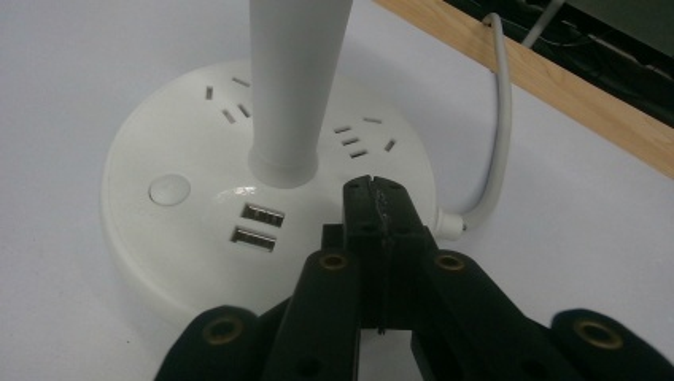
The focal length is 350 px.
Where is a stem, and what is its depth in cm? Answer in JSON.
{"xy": [298, 88], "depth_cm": 7.0}
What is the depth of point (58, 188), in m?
0.131
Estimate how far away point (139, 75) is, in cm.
16.9
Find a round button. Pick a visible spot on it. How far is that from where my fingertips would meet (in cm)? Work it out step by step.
Where the fingertips would meet: pixel (363, 210), depth ≈ 11.2 cm
Round button: pixel (169, 189), depth ≈ 10.7 cm
Ahead = object depth − fingertip depth = 10.7 − 11.2 = -0.5 cm
Right of the fingertips ≈ -6.1 cm
Down from the fingertips ≈ -0.7 cm
Distance = √(ahead² + right² + down²) = √((-0.5)² + (-6.1)² + (-0.7)²) = 6.2 cm
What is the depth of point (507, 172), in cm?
18.2
